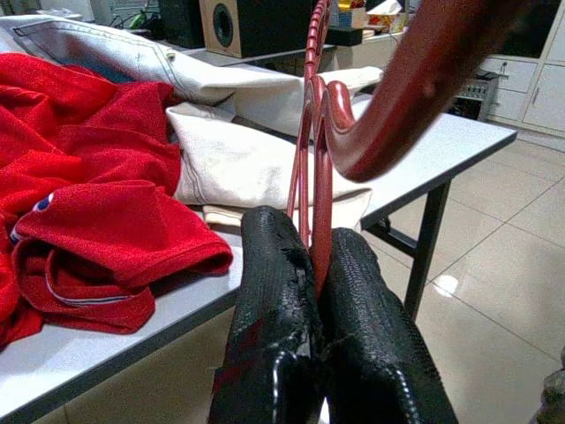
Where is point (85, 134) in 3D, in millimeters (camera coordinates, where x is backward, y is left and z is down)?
(-320, 178, -69)

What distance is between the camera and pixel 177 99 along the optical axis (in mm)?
370

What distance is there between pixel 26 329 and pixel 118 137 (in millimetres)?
177

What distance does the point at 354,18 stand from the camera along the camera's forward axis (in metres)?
1.150

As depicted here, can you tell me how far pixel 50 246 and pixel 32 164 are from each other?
0.265 ft

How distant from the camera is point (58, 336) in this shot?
0.223m

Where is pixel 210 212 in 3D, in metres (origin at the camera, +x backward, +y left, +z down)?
(-0.316, 0.063, 0.002)

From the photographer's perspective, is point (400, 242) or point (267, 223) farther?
point (400, 242)

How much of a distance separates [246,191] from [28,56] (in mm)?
239

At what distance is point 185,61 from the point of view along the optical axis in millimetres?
362

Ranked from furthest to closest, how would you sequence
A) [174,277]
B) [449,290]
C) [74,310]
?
1. [449,290]
2. [174,277]
3. [74,310]

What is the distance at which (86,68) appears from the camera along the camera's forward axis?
1.177ft

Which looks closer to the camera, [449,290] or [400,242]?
[400,242]

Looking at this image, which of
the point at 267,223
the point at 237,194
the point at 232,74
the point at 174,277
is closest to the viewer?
the point at 267,223

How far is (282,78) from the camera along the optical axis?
397mm

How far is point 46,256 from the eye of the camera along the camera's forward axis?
0.738 feet

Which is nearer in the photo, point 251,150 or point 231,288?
point 231,288

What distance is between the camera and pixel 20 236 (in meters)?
0.221

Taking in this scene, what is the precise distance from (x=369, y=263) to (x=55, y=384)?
0.682 ft

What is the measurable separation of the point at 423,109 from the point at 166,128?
1.136 feet

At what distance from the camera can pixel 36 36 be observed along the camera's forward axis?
347 mm

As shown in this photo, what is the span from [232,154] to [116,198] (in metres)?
0.125

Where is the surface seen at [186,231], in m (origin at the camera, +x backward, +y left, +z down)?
(-0.268, 0.072, 0.016)
